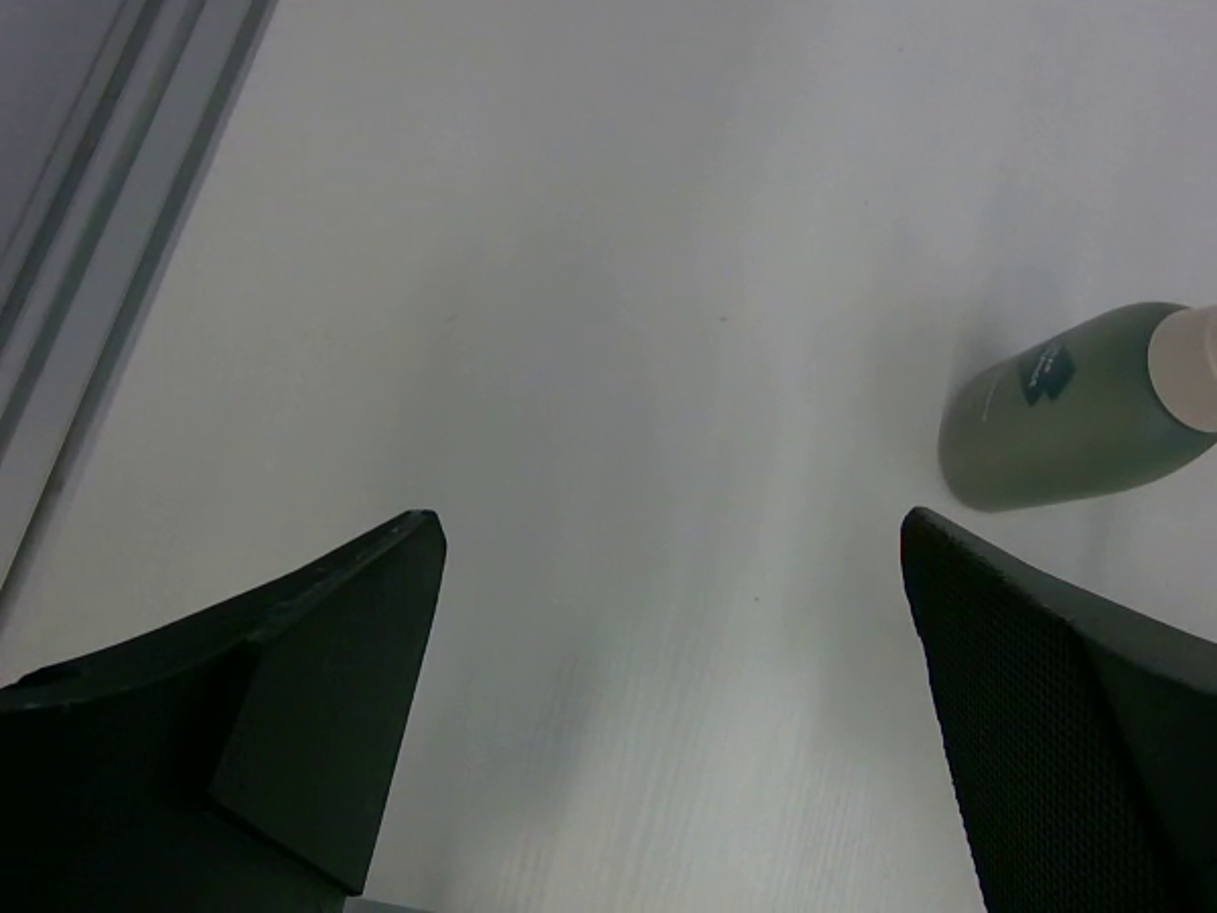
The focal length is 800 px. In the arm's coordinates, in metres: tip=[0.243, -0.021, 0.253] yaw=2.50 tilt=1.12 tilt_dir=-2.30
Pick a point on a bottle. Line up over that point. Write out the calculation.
Bottle: pixel (1106, 406)
Going straight down, the gripper lands at: (577, 586)
Offset right in the image ≈ 0.194 m
Offset up in the image ≈ 0.065 m
Image right, in the arm's axes = (cos(yaw), sin(yaw)) = (cos(2.50), sin(2.50)) = (-0.801, 0.598)
Image up, in the arm's axes = (-sin(yaw), cos(yaw)) = (-0.598, -0.801)
Move = offset right × image right + offset up × image up = 0.194 × (-0.801, 0.598) + 0.065 × (-0.598, -0.801) = (-0.194, 0.064) m
Target = tip + move = (0.243, -0.021) + (-0.194, 0.064) = (0.049, 0.043) m
Distance to move = √((-0.194)² + 0.064²) = 0.204 m
Lined up already (within 0.02 m)? 0.204 ≥ 0.02, so no
